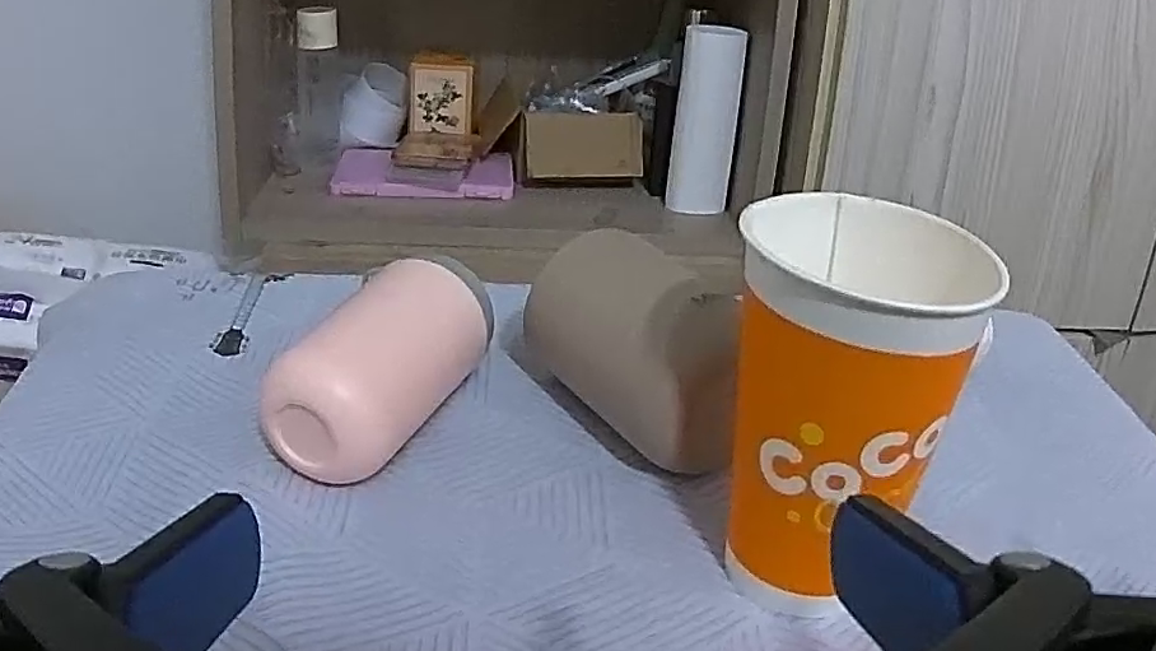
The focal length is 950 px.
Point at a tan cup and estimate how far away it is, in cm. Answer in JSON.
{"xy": [633, 350], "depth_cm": 38.0}
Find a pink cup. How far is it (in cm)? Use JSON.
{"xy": [371, 375], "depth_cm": 36.3}
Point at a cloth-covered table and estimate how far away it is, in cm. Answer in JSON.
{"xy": [395, 554], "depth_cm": 34.1}
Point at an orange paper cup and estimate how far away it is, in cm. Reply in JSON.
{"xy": [843, 401], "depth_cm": 27.2}
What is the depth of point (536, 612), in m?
0.319
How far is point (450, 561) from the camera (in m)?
0.339
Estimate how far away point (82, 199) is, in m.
1.175
